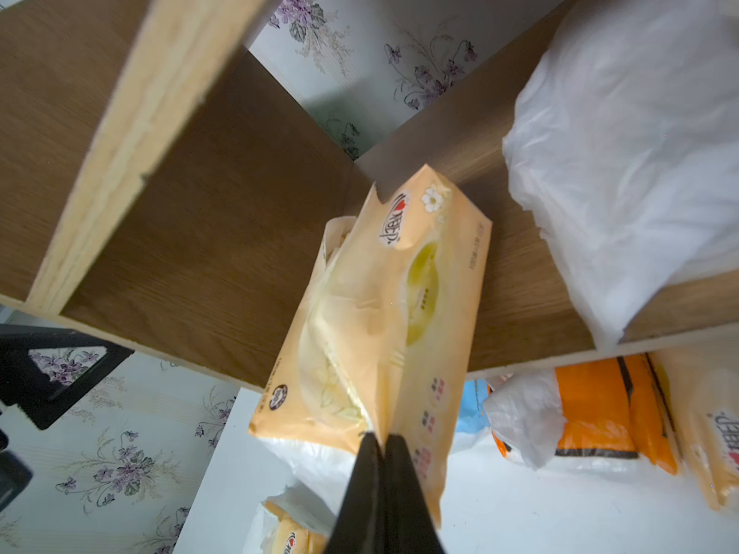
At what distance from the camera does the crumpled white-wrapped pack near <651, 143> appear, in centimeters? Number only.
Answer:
8.3
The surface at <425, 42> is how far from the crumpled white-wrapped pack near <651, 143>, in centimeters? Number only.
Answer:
37.8
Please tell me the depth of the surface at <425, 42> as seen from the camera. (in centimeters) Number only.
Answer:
37.9
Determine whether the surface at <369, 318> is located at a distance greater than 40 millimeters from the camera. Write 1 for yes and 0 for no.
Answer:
1
